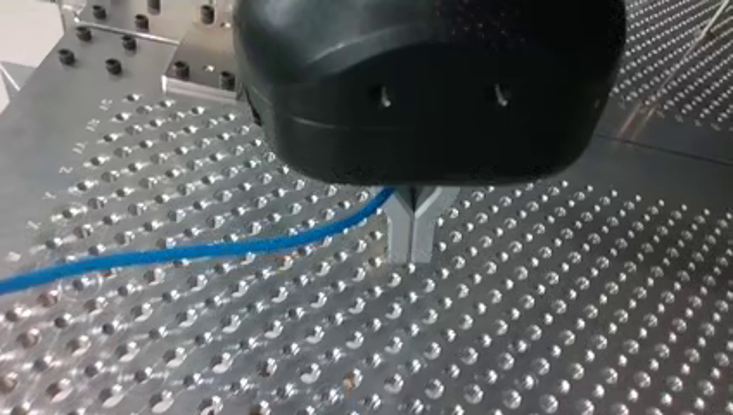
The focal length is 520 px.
the point at (30, 113) camera range = 307 mm
front-most of the point at (108, 37), the point at (104, 293) = The point at (104, 293)
camera depth of the point at (600, 165) = 411 mm
the point at (384, 244) distance from viewpoint = 305 mm
the point at (108, 37) ↔ the point at (104, 293) distance = 215 mm
depth to the point at (30, 353) = 220 mm
camera range to the point at (7, 274) = 240 mm
the point at (30, 113)–the point at (600, 165) distance = 392 mm
